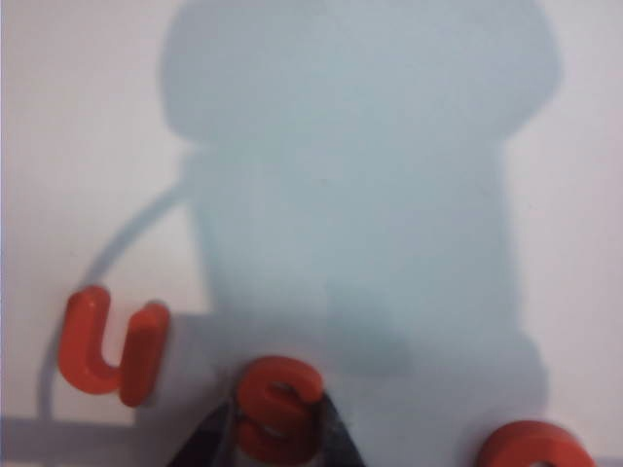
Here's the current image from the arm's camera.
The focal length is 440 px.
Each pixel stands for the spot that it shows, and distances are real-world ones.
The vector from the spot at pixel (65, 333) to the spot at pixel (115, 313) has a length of 10 mm.
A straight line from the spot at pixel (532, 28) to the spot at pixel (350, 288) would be 59 mm long.
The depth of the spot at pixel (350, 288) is 91 mm.
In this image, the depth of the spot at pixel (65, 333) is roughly 95 mm.
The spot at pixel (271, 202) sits 90 mm from the camera.
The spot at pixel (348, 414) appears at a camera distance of 95 mm.
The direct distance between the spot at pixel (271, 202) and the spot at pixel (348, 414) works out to 48 mm.
